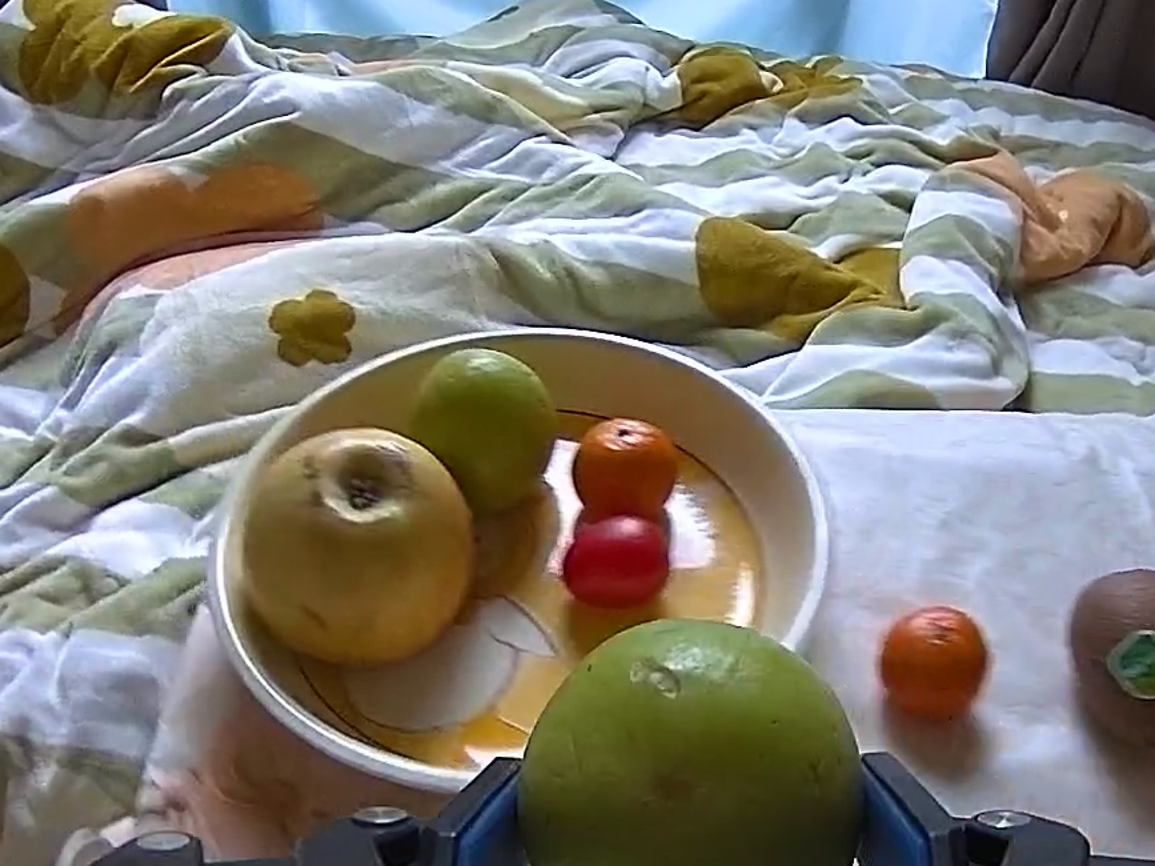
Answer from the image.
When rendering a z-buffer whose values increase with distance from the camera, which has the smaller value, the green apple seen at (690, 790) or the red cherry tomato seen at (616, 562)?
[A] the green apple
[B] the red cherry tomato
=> [A]
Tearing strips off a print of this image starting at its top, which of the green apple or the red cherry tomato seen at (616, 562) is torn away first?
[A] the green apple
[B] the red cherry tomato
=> [B]
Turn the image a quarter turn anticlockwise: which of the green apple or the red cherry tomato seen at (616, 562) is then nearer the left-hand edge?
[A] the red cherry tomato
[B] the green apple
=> [A]
